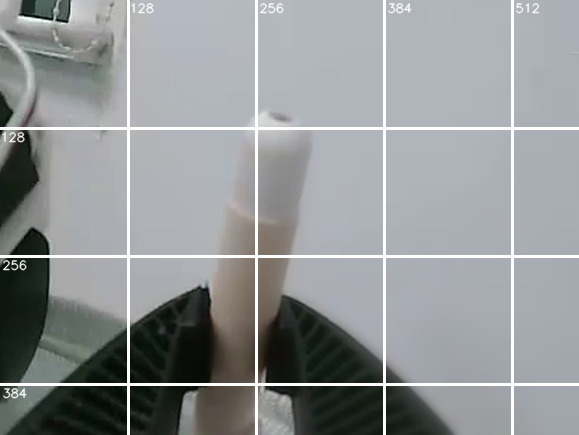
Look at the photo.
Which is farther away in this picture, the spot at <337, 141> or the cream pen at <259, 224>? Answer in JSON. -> {"result": "spot at <337, 141>"}
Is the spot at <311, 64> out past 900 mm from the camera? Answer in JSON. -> {"result": false}
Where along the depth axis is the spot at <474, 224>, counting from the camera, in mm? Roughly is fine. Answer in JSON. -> {"result_mm": 395}
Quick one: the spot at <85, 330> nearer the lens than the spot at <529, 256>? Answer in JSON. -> {"result": false}
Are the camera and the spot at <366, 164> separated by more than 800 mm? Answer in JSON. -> {"result": false}
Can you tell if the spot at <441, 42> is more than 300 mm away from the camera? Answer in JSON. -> {"result": true}
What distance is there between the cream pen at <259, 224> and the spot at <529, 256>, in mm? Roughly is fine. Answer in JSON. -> {"result_mm": 300}
